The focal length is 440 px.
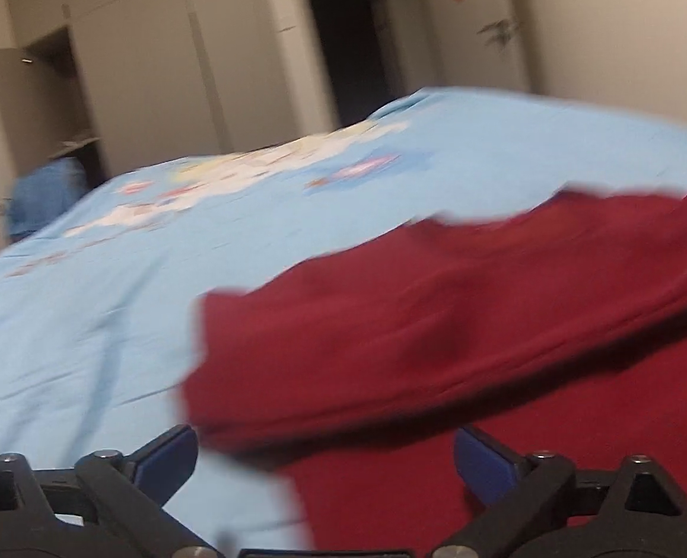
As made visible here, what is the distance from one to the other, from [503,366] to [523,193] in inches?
14.47

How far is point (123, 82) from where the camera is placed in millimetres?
2670

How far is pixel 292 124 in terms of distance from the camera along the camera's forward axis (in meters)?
2.913

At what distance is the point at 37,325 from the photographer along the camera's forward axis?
1.414 feet

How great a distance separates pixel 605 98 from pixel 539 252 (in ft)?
7.064

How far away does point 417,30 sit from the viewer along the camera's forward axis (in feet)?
12.383

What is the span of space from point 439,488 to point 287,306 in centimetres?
16.5

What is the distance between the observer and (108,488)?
76mm

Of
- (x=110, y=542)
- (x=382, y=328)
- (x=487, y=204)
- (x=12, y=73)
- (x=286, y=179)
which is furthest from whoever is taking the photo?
(x=12, y=73)

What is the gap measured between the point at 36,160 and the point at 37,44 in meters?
1.000

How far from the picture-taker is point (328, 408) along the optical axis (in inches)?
7.64

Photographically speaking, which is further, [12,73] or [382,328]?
[12,73]

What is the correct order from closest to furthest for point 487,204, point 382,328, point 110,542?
point 110,542 → point 382,328 → point 487,204

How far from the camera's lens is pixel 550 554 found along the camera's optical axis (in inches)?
2.22

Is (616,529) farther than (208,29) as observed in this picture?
No

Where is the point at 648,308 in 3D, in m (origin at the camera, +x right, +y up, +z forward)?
(0.164, -0.011, 0.197)

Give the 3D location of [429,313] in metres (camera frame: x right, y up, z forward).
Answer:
(0.050, -0.020, 0.252)

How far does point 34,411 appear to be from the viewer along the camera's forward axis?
0.262m

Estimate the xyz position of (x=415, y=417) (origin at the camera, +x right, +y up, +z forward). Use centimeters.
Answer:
(3.3, -6.3, 19.4)

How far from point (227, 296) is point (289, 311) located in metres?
0.072

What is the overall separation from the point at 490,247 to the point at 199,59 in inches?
117.55

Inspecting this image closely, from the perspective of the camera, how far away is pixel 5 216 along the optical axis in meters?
2.216
